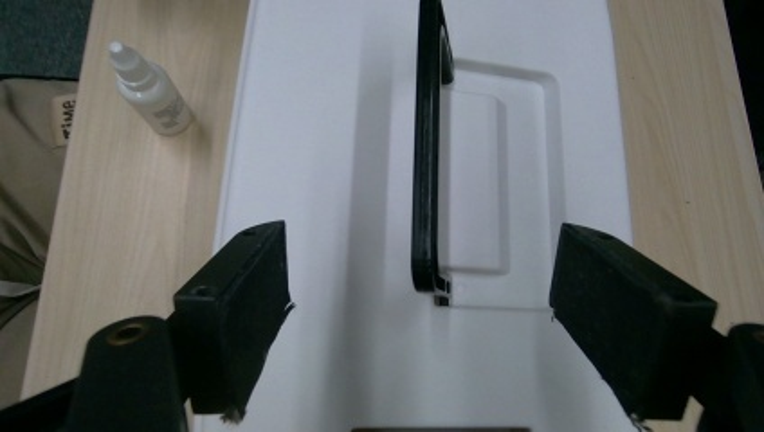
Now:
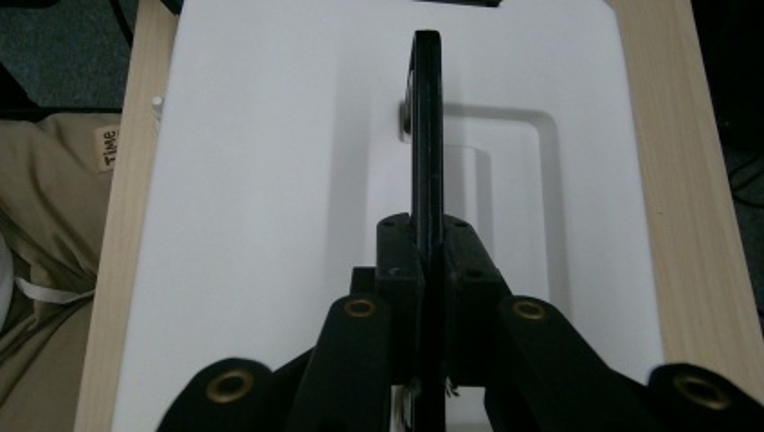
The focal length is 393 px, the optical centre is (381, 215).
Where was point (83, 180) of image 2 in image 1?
[37, 155]
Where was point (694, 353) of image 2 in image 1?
hidden
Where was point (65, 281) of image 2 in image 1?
[17, 271]
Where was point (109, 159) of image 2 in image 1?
[67, 132]
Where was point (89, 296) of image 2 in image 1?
[40, 288]
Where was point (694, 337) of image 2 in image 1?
hidden
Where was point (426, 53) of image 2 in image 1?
moved
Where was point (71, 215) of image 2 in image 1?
[22, 194]
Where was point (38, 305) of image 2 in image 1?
out of view
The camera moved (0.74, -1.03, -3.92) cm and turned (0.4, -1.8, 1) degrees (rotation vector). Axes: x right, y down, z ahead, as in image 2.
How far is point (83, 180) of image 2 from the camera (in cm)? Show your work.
Match in image 1: (37, 155)
Lens distortion: small
Corrected for the turn = (37, 155) rotated by (-0.4, 1.8, -1) degrees = (58, 165)
Disparity in x = 58 − 83 = -25 px
Pixels from centre = 58 − 381 = -323 px
Depth = (focal length × move right − pixels from centre × move ahead) / disparity = (393 × 0.74 − (-323) × (-3.92)) / (-25) = (290.82 − 1266.16) / (-25) = -975.34 / (-25) = 39.0 cm
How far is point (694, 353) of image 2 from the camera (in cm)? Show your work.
Match in image 1: hidden, so can't triangulate
Estimated depth ≈ 36.4 cm
